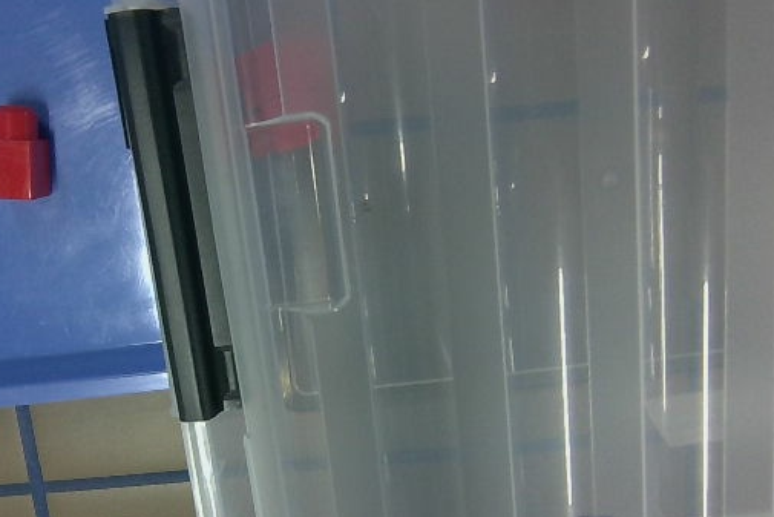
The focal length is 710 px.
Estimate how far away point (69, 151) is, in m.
0.471
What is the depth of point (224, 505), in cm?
33.8
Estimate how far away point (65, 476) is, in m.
0.527
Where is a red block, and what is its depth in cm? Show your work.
Position in the image: (14, 161)
Endpoints: (16, 105), (16, 200)
Size in the image = 200 − 105 = 95 px
Real size ≈ 6.0 cm
Distance = focal length × real size / size in the image = 710 × 6.0 / 95 = 44.8 cm
